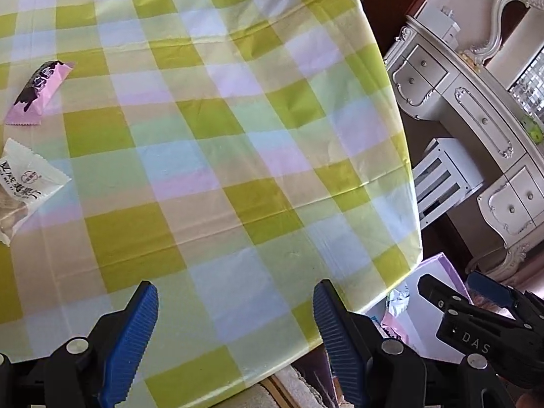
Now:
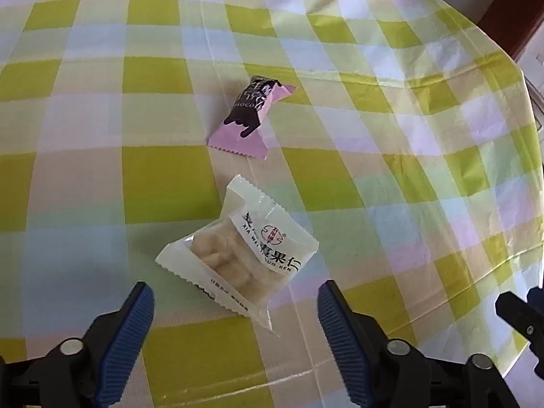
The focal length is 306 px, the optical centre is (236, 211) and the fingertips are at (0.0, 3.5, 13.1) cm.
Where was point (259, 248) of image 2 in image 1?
[11, 186]
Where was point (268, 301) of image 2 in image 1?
[15, 225]
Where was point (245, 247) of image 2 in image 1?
out of view
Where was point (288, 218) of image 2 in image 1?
[45, 163]
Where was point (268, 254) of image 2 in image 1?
[20, 190]
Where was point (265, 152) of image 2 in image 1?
[39, 119]
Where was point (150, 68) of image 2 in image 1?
out of view
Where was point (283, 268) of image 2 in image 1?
[27, 198]
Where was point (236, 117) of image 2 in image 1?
[21, 97]
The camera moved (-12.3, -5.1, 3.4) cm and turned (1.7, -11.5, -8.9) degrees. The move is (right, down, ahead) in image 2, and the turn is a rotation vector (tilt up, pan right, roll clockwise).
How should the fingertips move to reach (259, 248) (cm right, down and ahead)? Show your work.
Same point in image 1: (11, 186)
Lens distortion: too large to triangulate
Estimated depth ≈ 15.5 cm
Right of the camera = (x − centre x) × depth ÷ focal length = (259 − 236) × 15.5 ÷ 306 = 1.2 cm
Down from the camera = (y − centre y) × depth ÷ focal length = (248 − 211) × 15.5 ÷ 306 = 1.9 cm
Offset = (right, down, depth) − fingertips = (1.2, 1.9, 15.5) − (0.0, 3.5, 13.1) = (1.2, -1.6, 2.4) cm
Would the fingertips close on that exact spot? no
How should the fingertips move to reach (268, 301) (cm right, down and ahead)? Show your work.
Same point in image 1: (15, 225)
Lens distortion: too large to triangulate
Estimated depth ≈ 14.6 cm
Right of the camera ≈ 1.6 cm
Down from the camera ≈ 4.5 cm
Offset = (right, down, depth) − fingertips = (1.6, 4.5, 14.6) − (0.0, 3.5, 13.1) = (1.6, 1.0, 1.5) cm
Would the fingertips close on that exact spot? maybe
